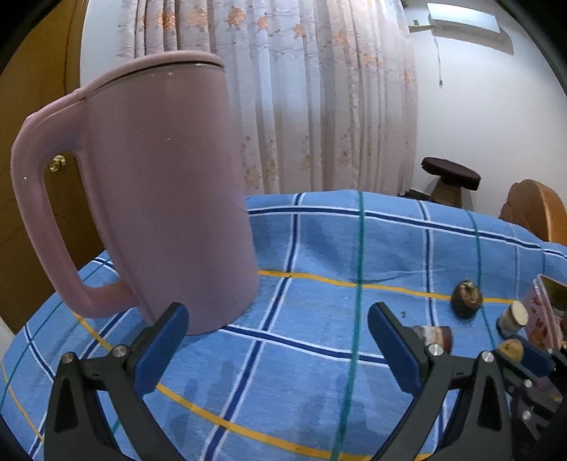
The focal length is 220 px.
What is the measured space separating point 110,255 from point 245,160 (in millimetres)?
765

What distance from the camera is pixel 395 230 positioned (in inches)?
8.19

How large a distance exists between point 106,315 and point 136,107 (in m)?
0.153

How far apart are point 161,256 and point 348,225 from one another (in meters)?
0.183

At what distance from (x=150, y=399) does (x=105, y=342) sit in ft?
0.280

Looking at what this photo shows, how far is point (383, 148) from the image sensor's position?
58.47 inches

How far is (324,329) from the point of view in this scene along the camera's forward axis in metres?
0.170

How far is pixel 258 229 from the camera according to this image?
0.878 feet

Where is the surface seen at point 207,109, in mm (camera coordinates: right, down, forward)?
(-43, -82, 111)

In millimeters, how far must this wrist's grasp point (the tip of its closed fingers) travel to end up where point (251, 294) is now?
76

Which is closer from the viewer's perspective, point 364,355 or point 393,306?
point 364,355

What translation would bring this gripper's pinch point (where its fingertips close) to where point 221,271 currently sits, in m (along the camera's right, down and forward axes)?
(-0.043, -0.013, 0.032)

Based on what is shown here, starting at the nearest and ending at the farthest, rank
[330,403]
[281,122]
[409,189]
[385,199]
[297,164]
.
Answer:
[330,403] → [385,199] → [281,122] → [297,164] → [409,189]

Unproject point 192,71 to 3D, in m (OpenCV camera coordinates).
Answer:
(-0.050, -0.101, 0.091)

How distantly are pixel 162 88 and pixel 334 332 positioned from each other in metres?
0.211

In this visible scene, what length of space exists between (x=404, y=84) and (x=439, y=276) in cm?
212.4

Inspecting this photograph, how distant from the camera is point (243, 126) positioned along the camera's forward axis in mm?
743

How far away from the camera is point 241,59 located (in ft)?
1.964

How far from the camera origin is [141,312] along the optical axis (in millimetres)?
164

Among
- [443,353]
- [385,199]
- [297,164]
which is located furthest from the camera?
[297,164]

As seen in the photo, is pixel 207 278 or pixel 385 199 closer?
pixel 207 278

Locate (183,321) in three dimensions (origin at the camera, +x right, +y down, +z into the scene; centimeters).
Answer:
(-4.8, 4.0, 9.8)

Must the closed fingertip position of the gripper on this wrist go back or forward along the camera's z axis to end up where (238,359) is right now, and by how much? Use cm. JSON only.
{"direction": "forward", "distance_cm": 2.0}

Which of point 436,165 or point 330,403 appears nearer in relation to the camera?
point 330,403

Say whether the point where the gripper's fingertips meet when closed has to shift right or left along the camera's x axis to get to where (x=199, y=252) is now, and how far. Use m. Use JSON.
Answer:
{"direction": "left", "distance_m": 0.054}

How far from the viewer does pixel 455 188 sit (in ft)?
4.470

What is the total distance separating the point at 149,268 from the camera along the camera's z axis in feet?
0.437
